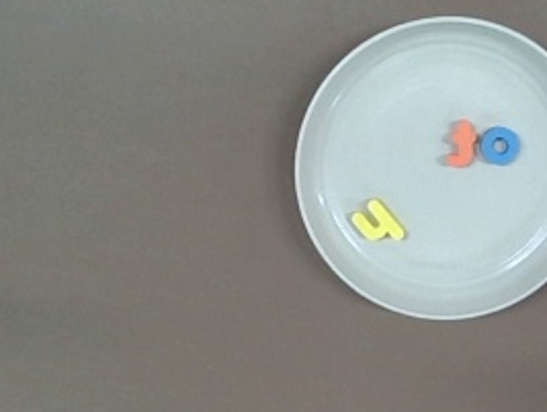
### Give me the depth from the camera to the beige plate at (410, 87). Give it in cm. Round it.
about 52cm

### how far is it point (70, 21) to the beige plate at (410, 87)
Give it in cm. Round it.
about 23cm

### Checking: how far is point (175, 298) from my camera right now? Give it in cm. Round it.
about 59cm

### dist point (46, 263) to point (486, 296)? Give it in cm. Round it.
about 32cm

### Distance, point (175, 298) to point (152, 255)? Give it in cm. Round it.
about 4cm

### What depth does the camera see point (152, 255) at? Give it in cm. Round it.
about 59cm

